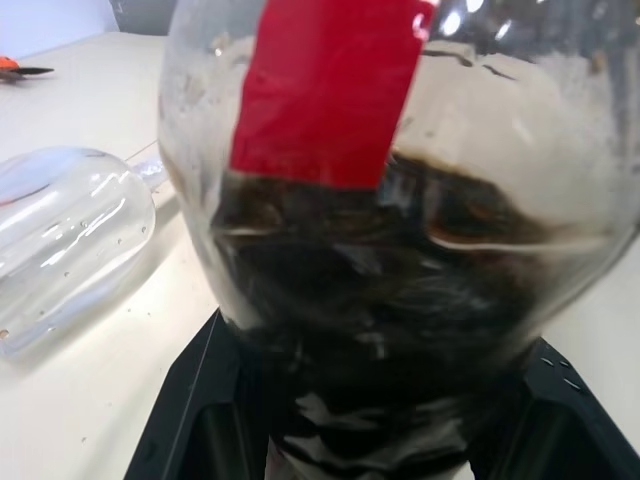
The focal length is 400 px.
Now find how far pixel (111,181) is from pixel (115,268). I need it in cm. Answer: Approx. 4.3 centimetres
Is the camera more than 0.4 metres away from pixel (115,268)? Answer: No
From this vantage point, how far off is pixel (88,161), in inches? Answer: Approx. 7.4 inches
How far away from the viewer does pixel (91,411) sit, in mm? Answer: Approx. 144 millimetres
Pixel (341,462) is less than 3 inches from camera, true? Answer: Yes
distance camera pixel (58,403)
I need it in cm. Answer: Approx. 14.7 centimetres
